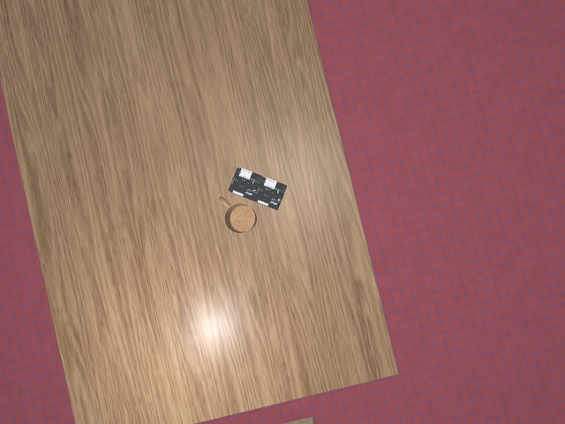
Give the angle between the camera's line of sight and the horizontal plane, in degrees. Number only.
88
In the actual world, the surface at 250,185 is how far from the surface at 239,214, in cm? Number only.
9.7
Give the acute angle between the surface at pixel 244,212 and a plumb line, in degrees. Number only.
90
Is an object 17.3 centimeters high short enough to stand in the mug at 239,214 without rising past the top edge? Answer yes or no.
no
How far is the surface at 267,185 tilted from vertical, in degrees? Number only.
90
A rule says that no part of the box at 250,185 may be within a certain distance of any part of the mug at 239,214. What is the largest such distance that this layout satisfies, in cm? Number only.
1.7
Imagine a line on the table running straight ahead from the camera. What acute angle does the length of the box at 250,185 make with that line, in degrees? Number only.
65
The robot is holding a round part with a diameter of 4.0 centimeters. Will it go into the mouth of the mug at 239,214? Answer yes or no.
yes
